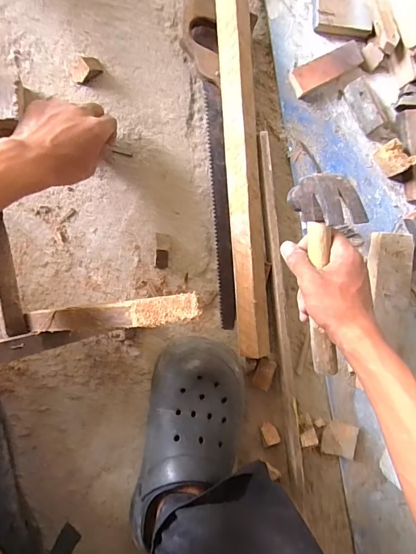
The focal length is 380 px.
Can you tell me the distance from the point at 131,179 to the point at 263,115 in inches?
7.80

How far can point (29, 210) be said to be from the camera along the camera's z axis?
0.467m

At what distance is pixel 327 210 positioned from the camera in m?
0.341

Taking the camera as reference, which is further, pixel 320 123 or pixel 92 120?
pixel 320 123

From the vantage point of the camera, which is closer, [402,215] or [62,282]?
[62,282]

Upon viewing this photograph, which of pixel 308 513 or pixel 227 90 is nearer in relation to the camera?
pixel 227 90

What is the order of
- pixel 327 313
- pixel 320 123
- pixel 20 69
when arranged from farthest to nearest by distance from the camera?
pixel 320 123
pixel 20 69
pixel 327 313

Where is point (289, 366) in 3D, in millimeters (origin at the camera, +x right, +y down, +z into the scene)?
(106, 117, 494)

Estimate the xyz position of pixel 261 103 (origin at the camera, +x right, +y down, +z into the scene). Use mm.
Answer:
(72, -234, 512)

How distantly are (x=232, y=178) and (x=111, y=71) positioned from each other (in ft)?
0.675

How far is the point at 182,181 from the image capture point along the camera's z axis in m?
0.499

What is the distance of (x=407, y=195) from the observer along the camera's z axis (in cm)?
52.9

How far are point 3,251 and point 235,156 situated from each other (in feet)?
0.936

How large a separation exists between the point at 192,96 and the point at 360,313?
1.139ft

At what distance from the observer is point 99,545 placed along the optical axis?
477mm

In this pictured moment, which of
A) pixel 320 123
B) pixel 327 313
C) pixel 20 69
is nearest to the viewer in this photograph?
pixel 327 313

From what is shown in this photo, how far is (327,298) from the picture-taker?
1.199 feet

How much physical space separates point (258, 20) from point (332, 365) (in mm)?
456

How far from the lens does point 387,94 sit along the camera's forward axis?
20.91 inches

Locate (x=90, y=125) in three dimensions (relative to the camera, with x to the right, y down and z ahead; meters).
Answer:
(-0.122, -0.157, 0.394)

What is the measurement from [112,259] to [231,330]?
7.17 inches

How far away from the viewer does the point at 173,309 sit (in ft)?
1.043

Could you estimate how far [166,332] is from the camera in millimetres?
499
